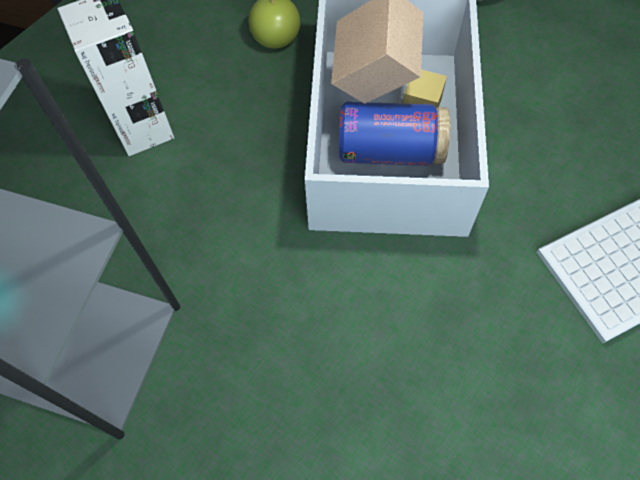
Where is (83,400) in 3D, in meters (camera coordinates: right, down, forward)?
(-0.264, 0.179, 0.714)

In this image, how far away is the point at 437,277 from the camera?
777mm

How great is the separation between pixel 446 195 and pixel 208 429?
369 millimetres

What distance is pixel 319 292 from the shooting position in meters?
0.772

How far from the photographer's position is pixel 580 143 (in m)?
0.859

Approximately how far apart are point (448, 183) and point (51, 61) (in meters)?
0.623

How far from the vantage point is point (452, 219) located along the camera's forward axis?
0.763 m

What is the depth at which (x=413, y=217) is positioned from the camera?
0.764 meters

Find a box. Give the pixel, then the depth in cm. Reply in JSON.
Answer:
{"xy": [378, 48], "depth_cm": 71.8}

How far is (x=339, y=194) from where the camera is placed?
72.6 cm

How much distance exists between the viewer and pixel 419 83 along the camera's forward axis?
0.848m

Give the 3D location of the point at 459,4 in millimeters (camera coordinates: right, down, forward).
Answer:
(184, -310, 842)

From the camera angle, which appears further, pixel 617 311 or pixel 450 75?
pixel 450 75

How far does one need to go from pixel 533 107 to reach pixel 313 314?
16.85 inches

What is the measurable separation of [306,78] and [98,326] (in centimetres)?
44.4

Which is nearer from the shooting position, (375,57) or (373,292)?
(375,57)

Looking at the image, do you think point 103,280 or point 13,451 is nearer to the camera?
point 13,451

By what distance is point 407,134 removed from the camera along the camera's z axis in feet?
2.568
